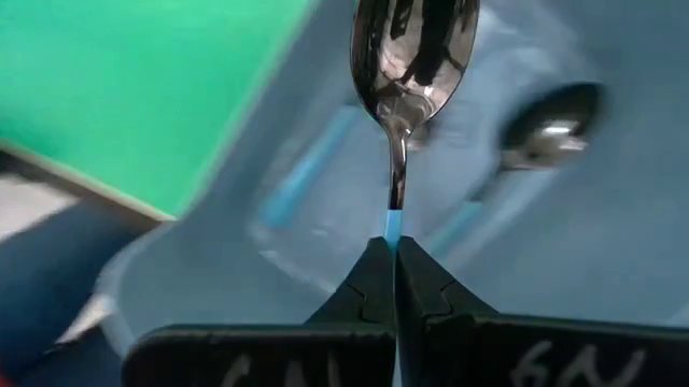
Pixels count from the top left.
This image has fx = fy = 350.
(1) The spot at (523, 17) — depth (mm)?
Solution: 201 millimeters
(2) How much extra distance from the camera does the spot at (120, 90) have compared with the teal-handled spoon at (412, 65) (mm)?
Solution: 153 millimeters
(3) Can you tell how far the spot at (447, 63) is from the camera (mm)?
Solution: 104 millimeters
(4) If I'm looking through this camera, how far away is the spot at (580, 53) (mm)?
Solution: 201 millimeters
(5) Range to the spot at (429, 142) (mm)?
Solution: 229 millimeters
(6) How much extra depth does the spot at (321, 103) have over the spot at (220, 345) (mm)?
Solution: 200 millimeters
(7) Give the 3D distance separating the spot at (447, 63) and the teal-handled spoon at (412, 65). Measure in mm.
Solution: 10 millimeters
(8) How far do you reckon the spot at (321, 103) is from the spot at (120, 90) (mm)?
Solution: 153 millimeters
